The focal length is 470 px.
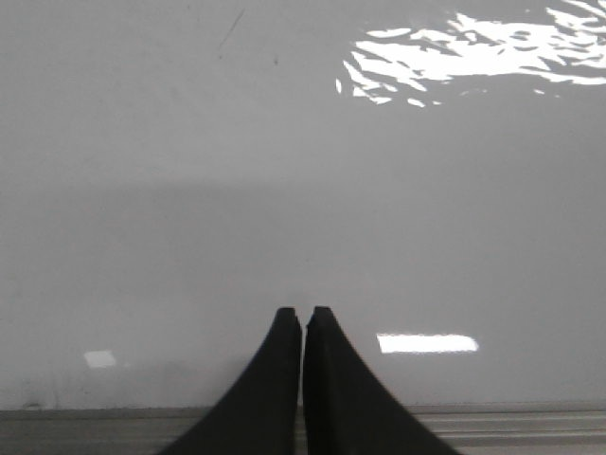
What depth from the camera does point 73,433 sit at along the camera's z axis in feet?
0.465

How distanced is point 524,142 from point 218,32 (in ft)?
0.356

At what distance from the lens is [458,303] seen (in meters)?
0.142

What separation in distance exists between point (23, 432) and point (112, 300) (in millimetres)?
46

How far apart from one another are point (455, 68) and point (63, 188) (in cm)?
13.7

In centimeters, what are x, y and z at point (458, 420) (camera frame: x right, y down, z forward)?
(4.5, 6.1, 13.7)

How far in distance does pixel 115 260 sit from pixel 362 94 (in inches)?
3.88

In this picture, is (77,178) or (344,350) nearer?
(344,350)

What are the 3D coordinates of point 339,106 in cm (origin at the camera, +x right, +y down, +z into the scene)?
(1.2, -3.4, 15.6)

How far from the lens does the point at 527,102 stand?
150 millimetres

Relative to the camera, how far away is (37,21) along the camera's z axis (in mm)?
168

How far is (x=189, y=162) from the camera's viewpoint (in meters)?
0.158

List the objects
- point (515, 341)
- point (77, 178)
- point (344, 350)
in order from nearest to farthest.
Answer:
point (344, 350), point (515, 341), point (77, 178)

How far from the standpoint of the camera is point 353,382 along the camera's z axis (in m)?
0.080

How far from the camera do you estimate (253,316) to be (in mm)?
149

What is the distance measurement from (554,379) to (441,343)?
1.27 inches

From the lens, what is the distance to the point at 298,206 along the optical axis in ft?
0.496

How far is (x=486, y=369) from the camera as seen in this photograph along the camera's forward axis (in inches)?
5.48

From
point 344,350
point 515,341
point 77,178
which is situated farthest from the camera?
point 77,178

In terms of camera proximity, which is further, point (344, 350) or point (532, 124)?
point (532, 124)

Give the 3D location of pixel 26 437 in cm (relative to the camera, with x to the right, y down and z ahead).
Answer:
(-8.3, 6.9, 14.2)

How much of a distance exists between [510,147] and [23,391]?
0.563 ft
